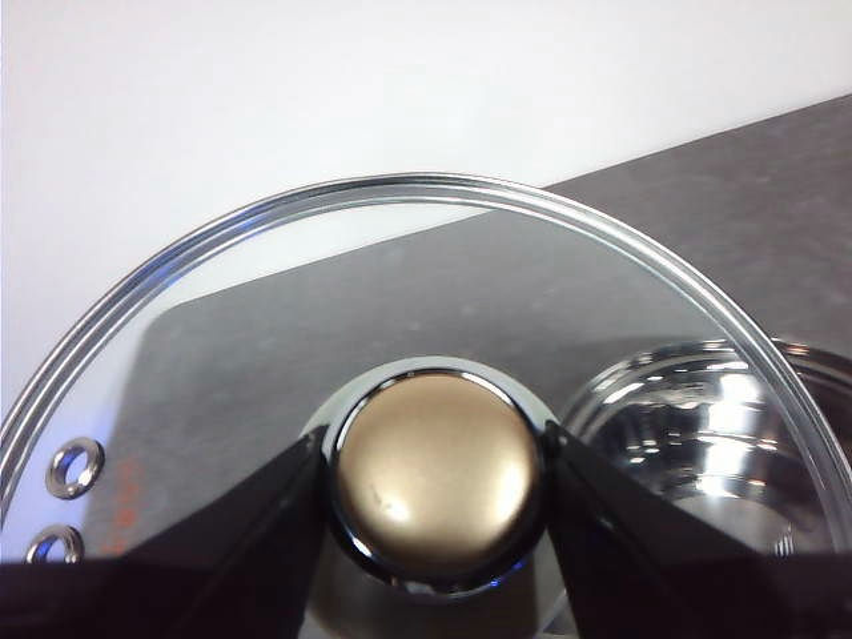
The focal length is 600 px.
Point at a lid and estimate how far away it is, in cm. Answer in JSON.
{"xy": [418, 320], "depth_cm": 73.2}
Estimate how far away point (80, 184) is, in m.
0.748
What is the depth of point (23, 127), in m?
0.701
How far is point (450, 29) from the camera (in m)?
0.720
